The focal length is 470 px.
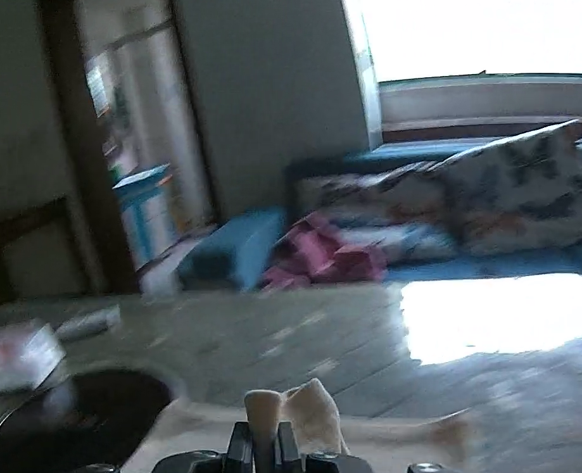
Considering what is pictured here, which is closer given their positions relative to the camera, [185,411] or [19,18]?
[185,411]

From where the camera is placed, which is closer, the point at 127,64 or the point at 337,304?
the point at 337,304

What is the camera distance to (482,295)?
1.870 ft

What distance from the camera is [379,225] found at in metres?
1.809

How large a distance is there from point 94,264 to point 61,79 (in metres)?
1.094

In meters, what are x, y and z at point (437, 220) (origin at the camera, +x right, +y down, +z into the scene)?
(0.574, -0.078, 1.797)

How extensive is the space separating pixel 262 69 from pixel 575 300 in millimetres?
1810

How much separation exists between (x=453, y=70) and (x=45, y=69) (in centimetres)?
228.4

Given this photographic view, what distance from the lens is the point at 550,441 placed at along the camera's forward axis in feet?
0.973

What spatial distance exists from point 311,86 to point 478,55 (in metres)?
1.149

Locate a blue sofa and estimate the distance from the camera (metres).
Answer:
[514,260], 1.526 metres

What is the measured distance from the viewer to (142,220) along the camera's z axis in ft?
11.014

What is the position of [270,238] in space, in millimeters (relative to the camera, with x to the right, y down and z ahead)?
(-78, 7, 1761)

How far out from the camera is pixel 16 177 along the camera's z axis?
8.232 ft

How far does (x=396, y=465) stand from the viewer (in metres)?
0.304

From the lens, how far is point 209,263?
144.6 centimetres

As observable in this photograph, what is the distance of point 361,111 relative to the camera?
2.007m
